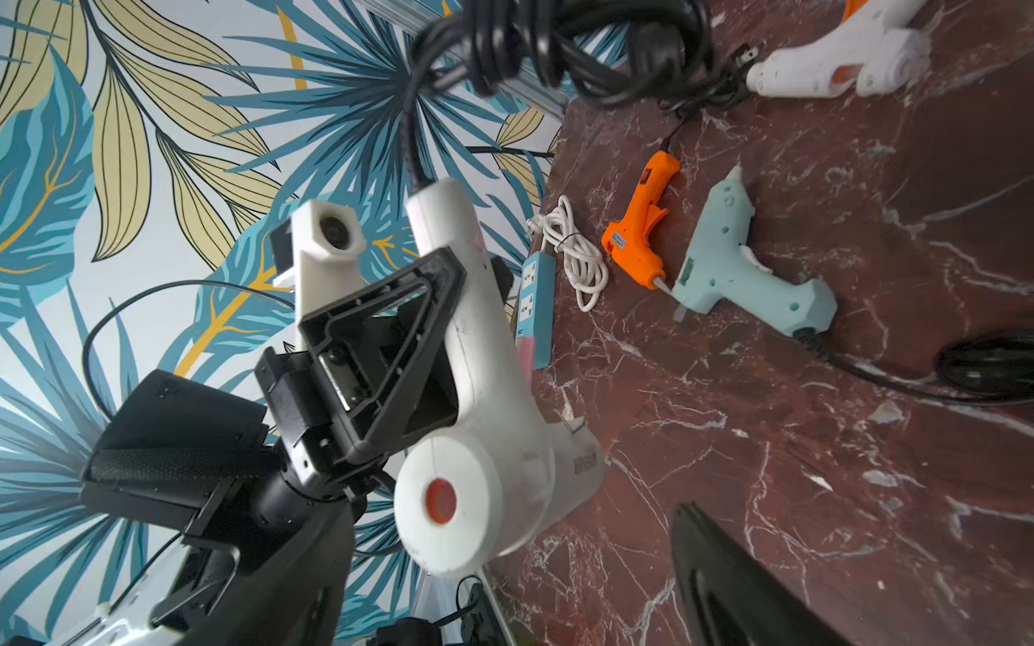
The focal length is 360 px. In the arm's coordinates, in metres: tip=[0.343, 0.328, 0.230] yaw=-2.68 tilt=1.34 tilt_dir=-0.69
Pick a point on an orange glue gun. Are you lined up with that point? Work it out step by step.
Orange glue gun: pixel (637, 224)
Spot straight below the gripper: (887, 566)
Error right in the image ≈ -0.059 m
Error up in the image ≈ 0.282 m
Image right, in the arm's axes = (cos(yaw), sin(yaw)) = (cos(-2.68), sin(-2.68)) = (-0.895, -0.445)
Image up, in the arm's axes = (-sin(yaw), cos(yaw)) = (0.445, -0.895)
Move = error right × image right + error up × image up = -0.059 × (-0.895, -0.445) + 0.282 × (0.445, -0.895) = (0.178, -0.226) m
Goal = tip + move = (0.343, 0.328) + (0.178, -0.226) = (0.521, 0.102) m
Distance to move = √(0.178² + (-0.226)²) = 0.288 m
Lined up (within 0.02 m)? 0.288 ≥ 0.02, so no
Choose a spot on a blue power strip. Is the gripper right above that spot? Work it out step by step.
Blue power strip: pixel (535, 296)
Spot straight below the gripper: (887, 566)
Error right in the image ≈ -0.235 m
Error up in the image ≈ 0.313 m
Image right, in the arm's axes = (cos(yaw), sin(yaw)) = (cos(-2.68), sin(-2.68)) = (-0.895, -0.445)
Image up, in the arm's axes = (-sin(yaw), cos(yaw)) = (0.445, -0.895)
Move = error right × image right + error up × image up = -0.235 × (-0.895, -0.445) + 0.313 × (0.445, -0.895) = (0.350, -0.176) m
Goal = tip + move = (0.343, 0.328) + (0.350, -0.176) = (0.693, 0.152) m
Distance to move = √(0.350² + (-0.176)²) = 0.392 m
Lined up (within 0.02 m)? 0.392 ≥ 0.02, so no
